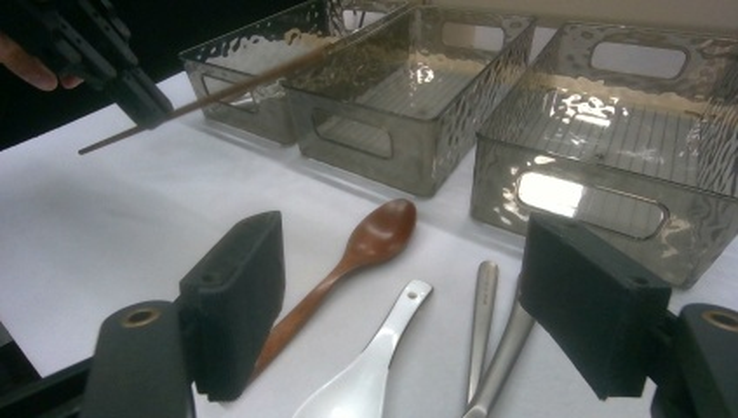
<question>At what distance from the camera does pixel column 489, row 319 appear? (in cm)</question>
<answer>I'd estimate 23.4 cm.</answer>
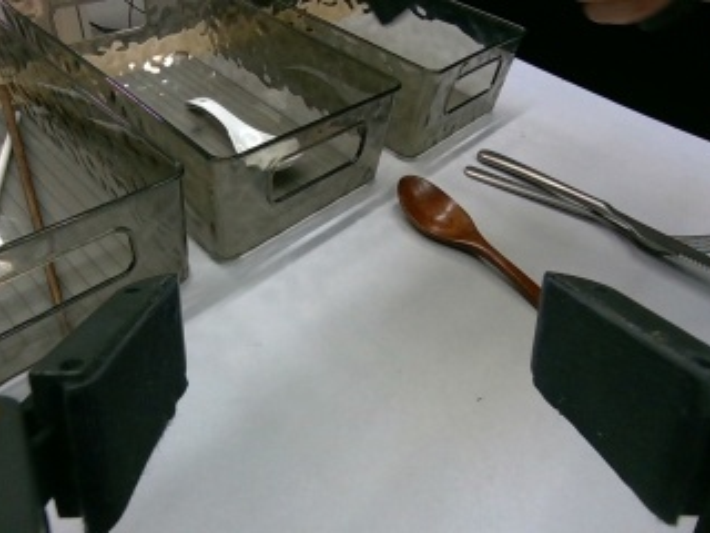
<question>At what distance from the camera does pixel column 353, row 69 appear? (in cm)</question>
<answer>I'd estimate 34.0 cm.</answer>
